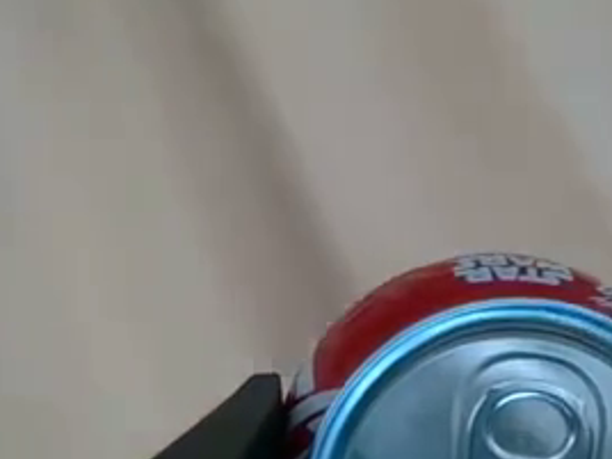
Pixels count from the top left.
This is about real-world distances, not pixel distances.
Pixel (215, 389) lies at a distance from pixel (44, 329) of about 7.5 cm.
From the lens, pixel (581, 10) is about 30.2 cm away.
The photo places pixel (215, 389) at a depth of 31.5 cm.
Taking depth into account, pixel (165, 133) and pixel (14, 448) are 14.6 cm apart.
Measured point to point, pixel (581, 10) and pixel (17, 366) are 27.5 cm apart.
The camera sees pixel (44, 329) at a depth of 32.4 cm.
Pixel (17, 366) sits 32.1 cm from the camera.
